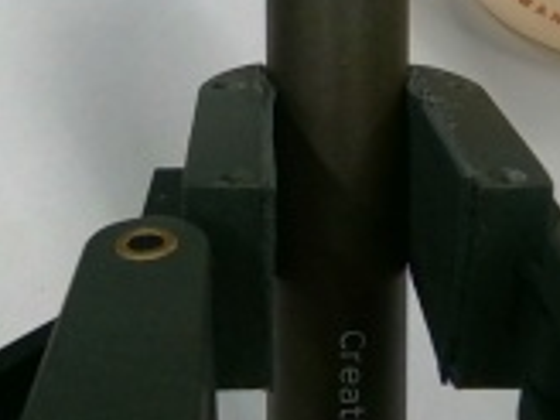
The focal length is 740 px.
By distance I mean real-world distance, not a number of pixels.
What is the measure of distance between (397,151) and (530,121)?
126 millimetres

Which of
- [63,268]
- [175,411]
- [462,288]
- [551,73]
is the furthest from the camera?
[551,73]

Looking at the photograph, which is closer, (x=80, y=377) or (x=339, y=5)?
(x=80, y=377)

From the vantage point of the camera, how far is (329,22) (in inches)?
3.31

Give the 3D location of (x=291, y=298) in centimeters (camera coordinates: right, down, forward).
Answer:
(0.1, 1.1, 9.4)

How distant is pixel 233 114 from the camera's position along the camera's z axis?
0.279 ft

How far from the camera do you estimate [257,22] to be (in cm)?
22.3

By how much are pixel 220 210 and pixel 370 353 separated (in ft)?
0.11

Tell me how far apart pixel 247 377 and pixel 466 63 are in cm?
15.8

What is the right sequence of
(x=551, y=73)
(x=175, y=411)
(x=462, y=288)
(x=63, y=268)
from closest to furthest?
(x=175, y=411) → (x=462, y=288) → (x=63, y=268) → (x=551, y=73)

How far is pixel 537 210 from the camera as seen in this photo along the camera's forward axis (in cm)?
7.3

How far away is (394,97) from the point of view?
3.50 inches

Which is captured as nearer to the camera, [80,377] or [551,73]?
[80,377]

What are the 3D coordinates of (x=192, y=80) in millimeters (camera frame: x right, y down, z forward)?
(-25, -38, 211)

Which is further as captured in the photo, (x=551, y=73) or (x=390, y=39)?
(x=551, y=73)

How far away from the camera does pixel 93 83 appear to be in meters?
0.21

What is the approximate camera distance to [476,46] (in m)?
0.22

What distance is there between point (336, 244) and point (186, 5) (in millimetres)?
155

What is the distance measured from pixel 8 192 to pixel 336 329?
127 millimetres

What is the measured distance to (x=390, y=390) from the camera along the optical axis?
0.10 meters

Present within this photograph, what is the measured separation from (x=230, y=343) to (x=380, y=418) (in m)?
0.03

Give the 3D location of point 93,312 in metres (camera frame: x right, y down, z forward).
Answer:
(-0.015, 0.008, 0.062)

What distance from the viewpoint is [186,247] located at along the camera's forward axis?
70 mm
